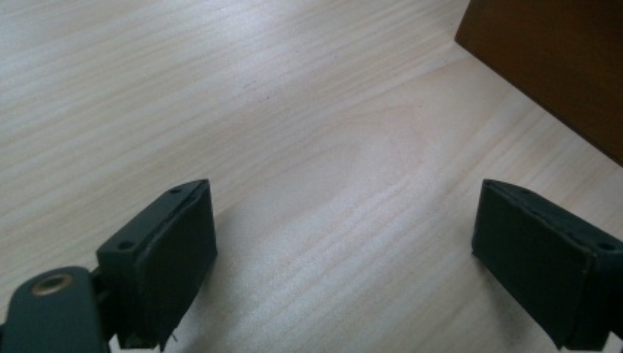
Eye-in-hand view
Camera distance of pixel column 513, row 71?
0.15 m
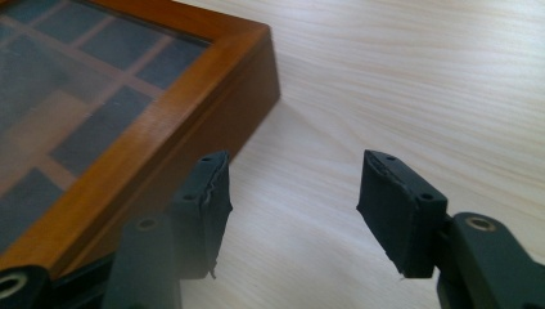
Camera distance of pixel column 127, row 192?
0.12 m
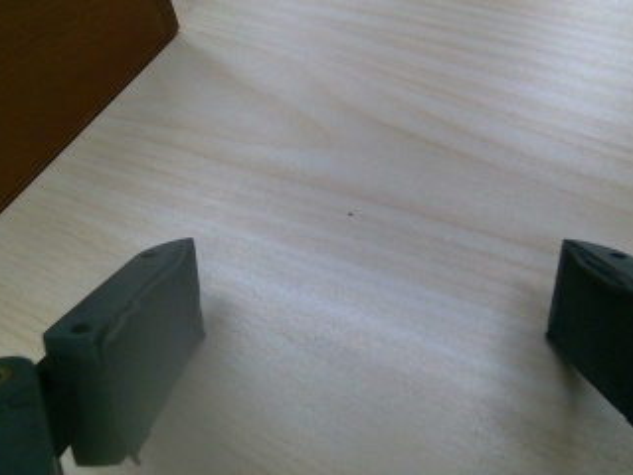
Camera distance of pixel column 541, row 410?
0.10 m
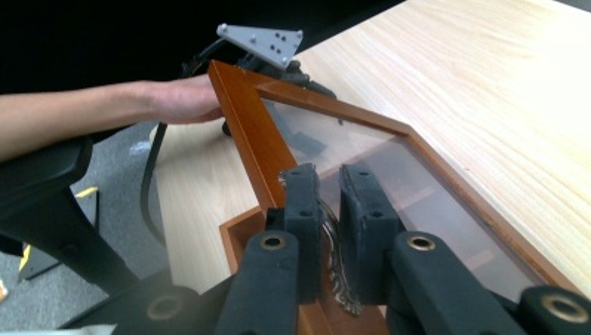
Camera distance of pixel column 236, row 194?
0.38 m
